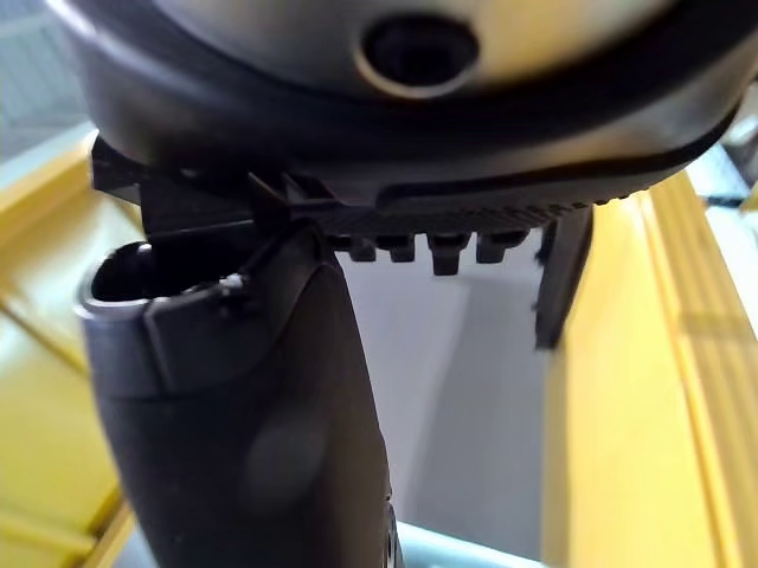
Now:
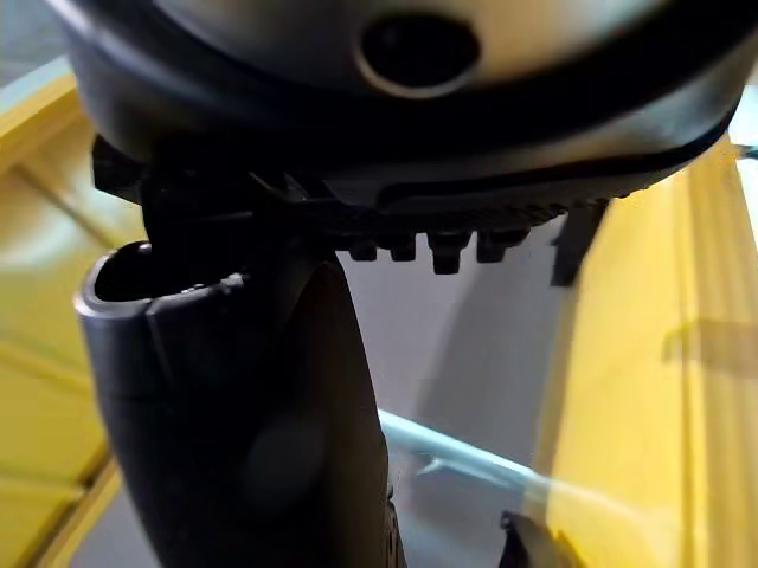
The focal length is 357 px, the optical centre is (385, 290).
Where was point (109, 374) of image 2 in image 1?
on the gripper
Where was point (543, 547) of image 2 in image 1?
out of view
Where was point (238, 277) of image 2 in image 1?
on the gripper
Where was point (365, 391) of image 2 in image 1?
on the gripper
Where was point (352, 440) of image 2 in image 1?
on the gripper
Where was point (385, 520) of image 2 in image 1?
on the gripper
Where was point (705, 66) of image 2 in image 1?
on the gripper
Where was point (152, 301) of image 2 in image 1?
on the gripper
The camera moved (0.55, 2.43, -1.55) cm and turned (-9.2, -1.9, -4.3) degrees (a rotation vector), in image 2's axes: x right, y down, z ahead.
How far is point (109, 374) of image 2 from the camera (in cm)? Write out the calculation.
Same point in image 1: it moves with the camera, so can't triangulate
Depth by eye: about 4.4 cm
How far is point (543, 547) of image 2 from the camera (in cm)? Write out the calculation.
Same point in image 1: out of view, so can't triangulate
Depth by eye: about 16.8 cm
